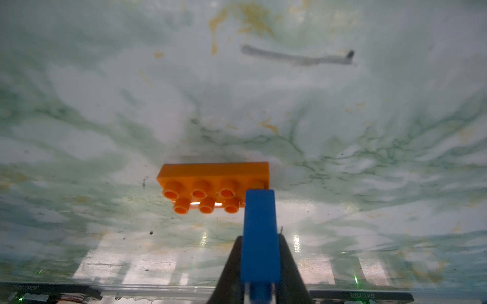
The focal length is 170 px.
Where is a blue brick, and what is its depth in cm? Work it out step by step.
Pixel: (259, 231)
Edges: (242, 246), (279, 246)
Size in the image = 279 − 242 = 37 px
Actual size ≈ 1.5 cm
Distance from the camera = focal length × actual size ÷ size in the image = 170 × 1.5 ÷ 37 = 6.9 cm
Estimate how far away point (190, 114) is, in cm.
7.9
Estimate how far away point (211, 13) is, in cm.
5.5
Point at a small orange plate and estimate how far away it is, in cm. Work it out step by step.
Pixel: (213, 174)
Edges: (162, 189), (269, 186)
Size in the image = √((269 − 162)² + (189 − 186)²) = 107 px
Actual size ≈ 5.8 cm
Distance from the camera = focal length × actual size ÷ size in the image = 170 × 5.8 ÷ 107 = 9.2 cm
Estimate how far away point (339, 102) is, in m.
0.075
